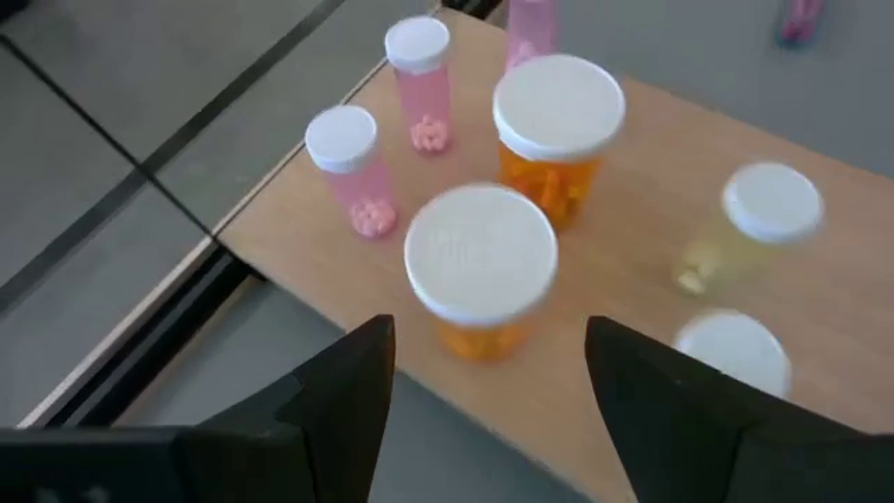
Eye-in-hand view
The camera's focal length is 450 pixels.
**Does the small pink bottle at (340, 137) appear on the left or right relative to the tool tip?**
left

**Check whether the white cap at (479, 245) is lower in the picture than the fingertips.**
no

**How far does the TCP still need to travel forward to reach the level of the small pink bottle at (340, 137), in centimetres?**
7.1 centimetres

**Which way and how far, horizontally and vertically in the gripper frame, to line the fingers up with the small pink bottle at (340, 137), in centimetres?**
left by 5.0 centimetres, then up by 4.0 centimetres

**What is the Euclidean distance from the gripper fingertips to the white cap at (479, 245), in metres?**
0.033 metres

